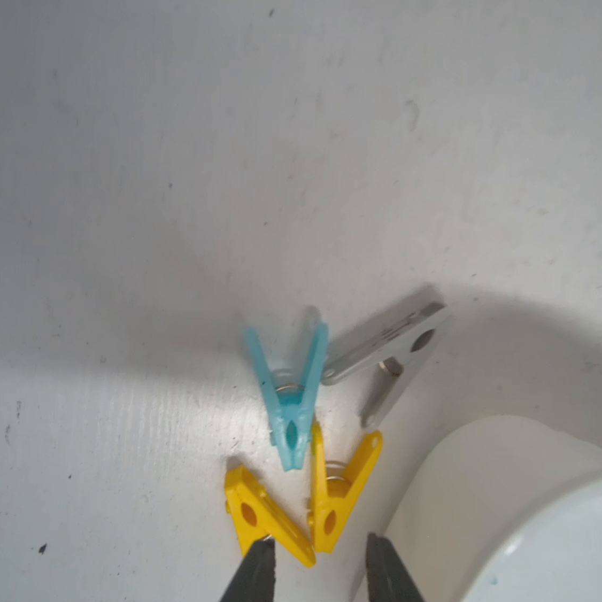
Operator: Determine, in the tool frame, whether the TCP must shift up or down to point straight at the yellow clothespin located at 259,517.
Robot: Shift down.
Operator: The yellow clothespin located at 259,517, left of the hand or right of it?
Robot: From what I can see, left.
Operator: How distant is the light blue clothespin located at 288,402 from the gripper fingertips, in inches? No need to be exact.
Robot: Around 2 inches, I'd say.
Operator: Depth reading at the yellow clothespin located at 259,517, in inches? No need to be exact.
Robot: Around 6 inches.
